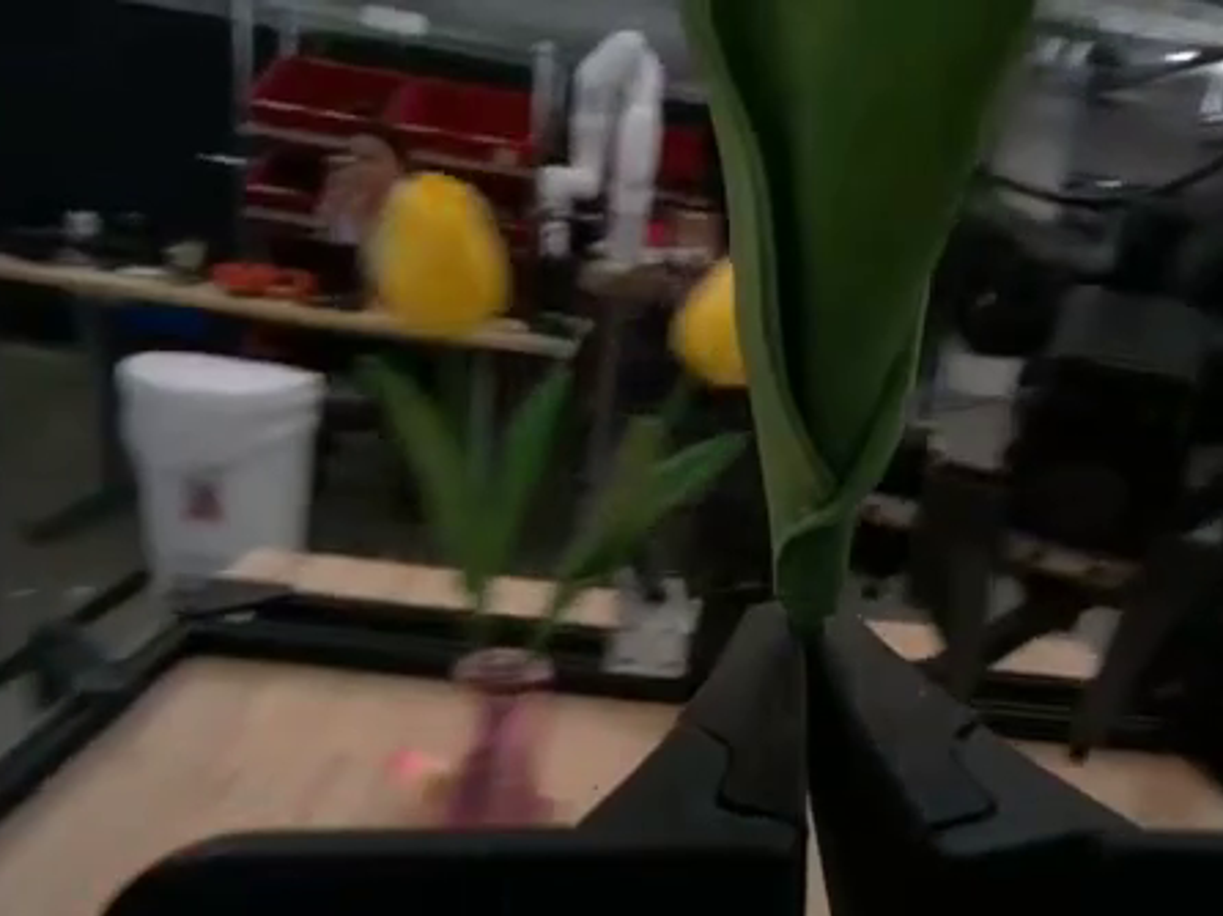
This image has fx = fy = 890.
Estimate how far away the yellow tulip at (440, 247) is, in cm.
25.2
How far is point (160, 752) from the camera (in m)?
0.49
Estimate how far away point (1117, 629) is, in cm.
27.0
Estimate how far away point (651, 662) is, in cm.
63.9
